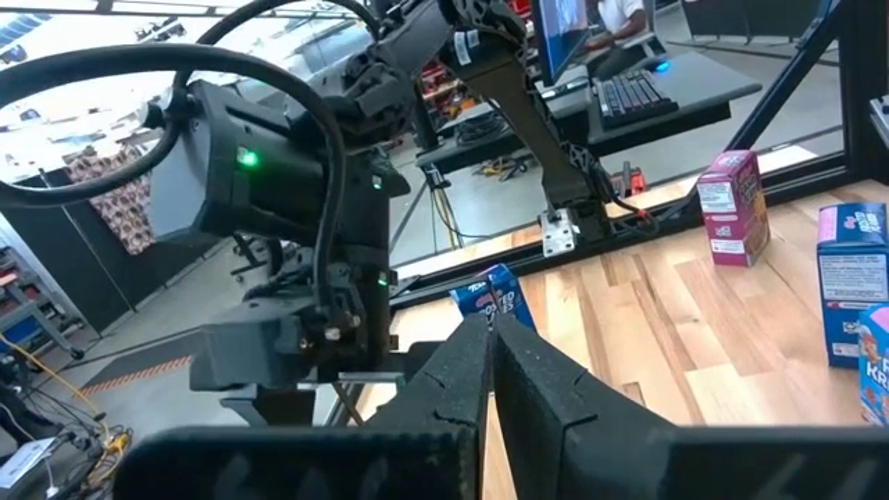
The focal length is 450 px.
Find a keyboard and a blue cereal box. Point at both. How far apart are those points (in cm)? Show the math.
Keyboard: at (634, 102), depth ≈ 105.3 cm
Blue cereal box: at (853, 250), depth ≈ 33.1 cm
Gap in the image plane ≈ 38.0 cm
Depth gap = 105.3 − 33.1 = 72.2 cm
Total distance = √(gap in the image plane² + depth gap²) = √(38.0² + 72.2²) = 81.6 cm
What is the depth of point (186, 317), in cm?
425.9
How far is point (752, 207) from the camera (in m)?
0.533
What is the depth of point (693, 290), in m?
0.547
